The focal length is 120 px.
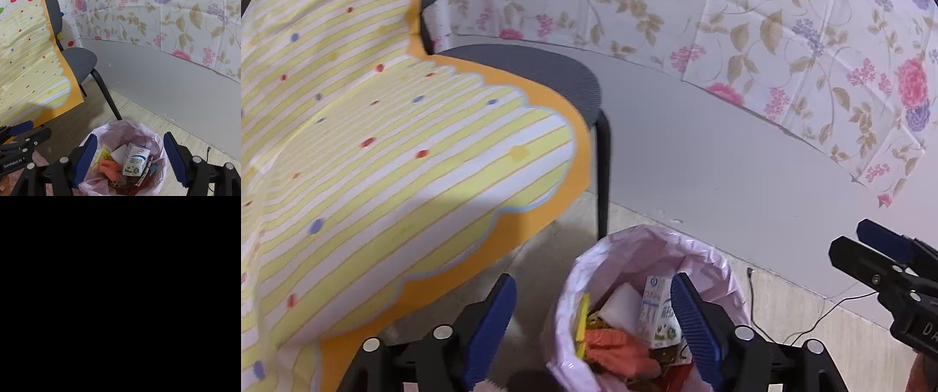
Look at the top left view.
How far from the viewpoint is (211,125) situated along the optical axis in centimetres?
44.3

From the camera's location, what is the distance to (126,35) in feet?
1.700

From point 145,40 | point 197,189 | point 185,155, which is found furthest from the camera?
point 145,40

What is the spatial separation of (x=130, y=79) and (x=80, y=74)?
0.433 m

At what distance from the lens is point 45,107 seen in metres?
0.258

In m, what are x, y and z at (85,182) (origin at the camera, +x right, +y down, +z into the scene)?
(-0.102, 0.228, 0.269)

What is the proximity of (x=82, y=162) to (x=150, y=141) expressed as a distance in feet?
1.046

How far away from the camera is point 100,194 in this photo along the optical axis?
242mm

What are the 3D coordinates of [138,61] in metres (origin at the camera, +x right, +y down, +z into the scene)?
(0.086, -0.175, 0.567)

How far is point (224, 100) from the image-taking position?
0.337m

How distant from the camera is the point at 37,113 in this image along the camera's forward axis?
248 millimetres

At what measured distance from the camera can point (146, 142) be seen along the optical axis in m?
0.383

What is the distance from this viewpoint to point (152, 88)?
24.22 inches

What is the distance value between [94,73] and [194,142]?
1.983ft

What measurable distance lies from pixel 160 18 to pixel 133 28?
0.139 metres

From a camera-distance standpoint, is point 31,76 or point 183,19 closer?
point 183,19

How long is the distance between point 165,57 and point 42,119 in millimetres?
465

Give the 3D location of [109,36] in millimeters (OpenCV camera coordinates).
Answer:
(-65, -330, 601)

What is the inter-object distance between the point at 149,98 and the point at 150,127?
16.7cm

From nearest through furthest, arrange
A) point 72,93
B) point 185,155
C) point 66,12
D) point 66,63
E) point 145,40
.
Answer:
point 185,155
point 72,93
point 66,63
point 145,40
point 66,12

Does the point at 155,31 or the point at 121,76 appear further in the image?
the point at 121,76

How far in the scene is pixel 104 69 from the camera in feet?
2.773
